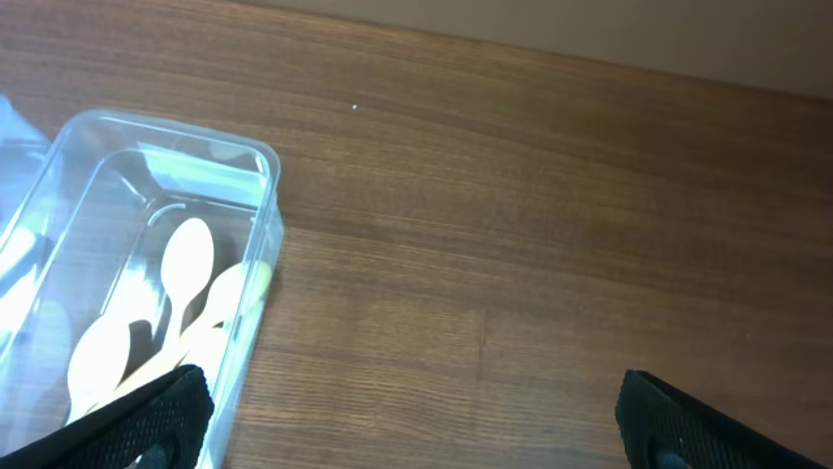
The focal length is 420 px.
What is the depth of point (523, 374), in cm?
33.8
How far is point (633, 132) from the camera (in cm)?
43.9
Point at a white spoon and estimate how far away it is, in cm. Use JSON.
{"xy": [189, 249], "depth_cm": 31.5}
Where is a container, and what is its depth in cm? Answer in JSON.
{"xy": [158, 171], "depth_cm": 31.1}
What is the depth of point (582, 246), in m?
0.38
